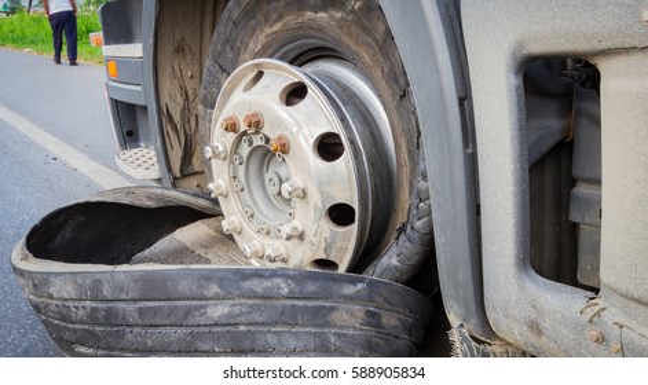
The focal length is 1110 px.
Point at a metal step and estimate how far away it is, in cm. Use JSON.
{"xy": [139, 162], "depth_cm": 361.9}
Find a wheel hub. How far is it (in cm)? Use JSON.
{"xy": [299, 167], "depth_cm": 276.6}
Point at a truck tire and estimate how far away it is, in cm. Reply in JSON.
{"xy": [198, 292], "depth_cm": 264.8}
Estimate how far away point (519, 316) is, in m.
2.36
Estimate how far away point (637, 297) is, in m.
2.20
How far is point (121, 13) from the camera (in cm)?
349.0
